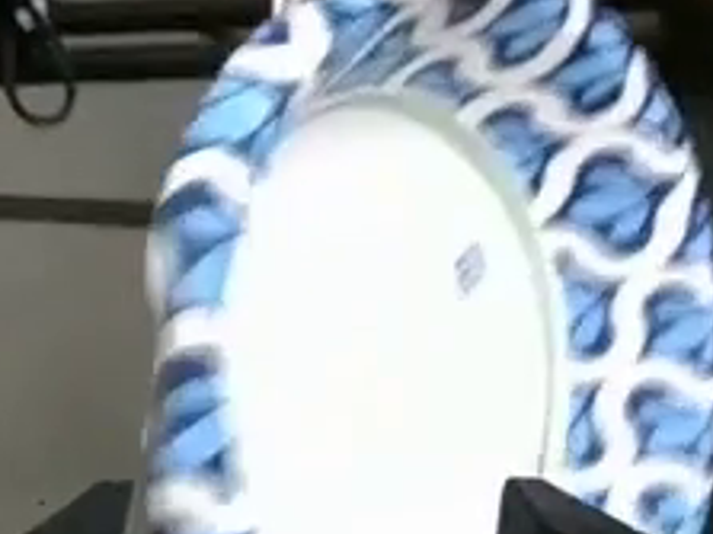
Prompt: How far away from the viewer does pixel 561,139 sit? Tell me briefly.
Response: It's about 10.1 in away.

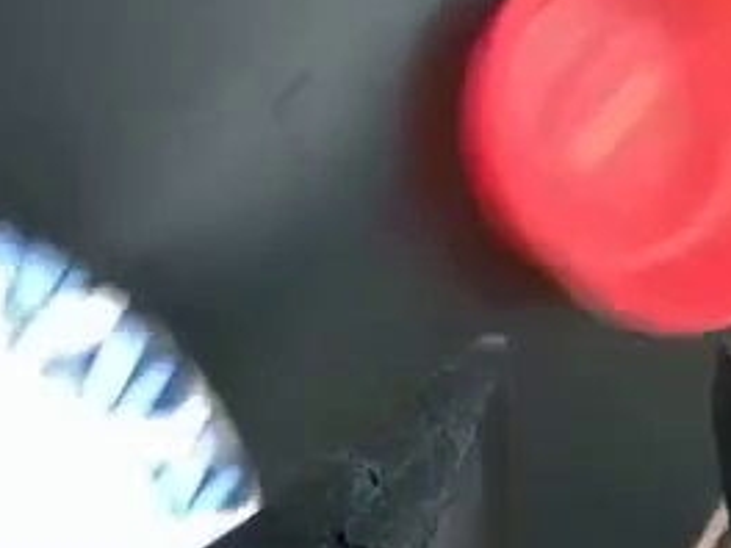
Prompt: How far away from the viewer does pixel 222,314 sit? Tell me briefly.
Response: It's about 9.4 in away.

